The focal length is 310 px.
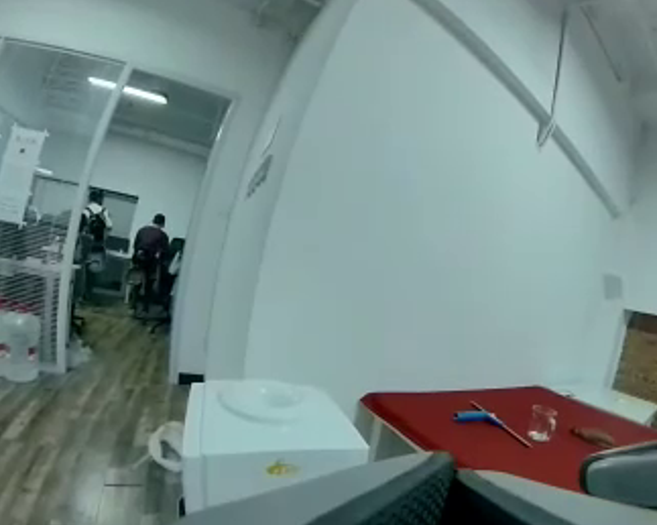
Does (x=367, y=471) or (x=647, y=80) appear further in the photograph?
(x=647, y=80)

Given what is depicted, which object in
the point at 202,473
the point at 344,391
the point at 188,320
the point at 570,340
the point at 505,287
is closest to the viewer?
the point at 202,473

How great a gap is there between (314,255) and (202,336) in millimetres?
2264

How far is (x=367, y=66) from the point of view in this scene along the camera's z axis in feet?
3.065

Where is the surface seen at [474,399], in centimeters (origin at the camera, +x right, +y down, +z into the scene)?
(53.5, 52.4, 100.5)

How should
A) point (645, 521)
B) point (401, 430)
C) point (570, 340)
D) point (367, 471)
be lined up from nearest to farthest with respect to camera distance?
point (645, 521) → point (367, 471) → point (401, 430) → point (570, 340)

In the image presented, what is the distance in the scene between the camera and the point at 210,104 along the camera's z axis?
3.014 metres

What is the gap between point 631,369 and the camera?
1.478 metres

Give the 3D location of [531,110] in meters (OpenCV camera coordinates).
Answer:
(0.889, -0.782, 1.226)

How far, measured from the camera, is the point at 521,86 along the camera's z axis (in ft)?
3.808

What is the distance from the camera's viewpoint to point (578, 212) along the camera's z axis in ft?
4.620

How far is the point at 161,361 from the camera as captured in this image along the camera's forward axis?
10.496 ft

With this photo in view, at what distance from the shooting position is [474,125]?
1095mm

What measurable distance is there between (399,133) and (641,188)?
7.765ft

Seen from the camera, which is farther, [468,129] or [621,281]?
[621,281]

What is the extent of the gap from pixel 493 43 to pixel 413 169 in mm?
720

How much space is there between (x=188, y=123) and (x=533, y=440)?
4.128 m

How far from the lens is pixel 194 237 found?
108.51 inches

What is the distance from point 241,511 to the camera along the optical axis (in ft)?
0.221

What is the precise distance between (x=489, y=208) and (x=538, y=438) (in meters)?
0.895

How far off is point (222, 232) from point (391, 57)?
2166 mm

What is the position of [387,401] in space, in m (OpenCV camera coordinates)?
(0.166, 0.437, 0.904)

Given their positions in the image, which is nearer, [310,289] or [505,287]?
[310,289]
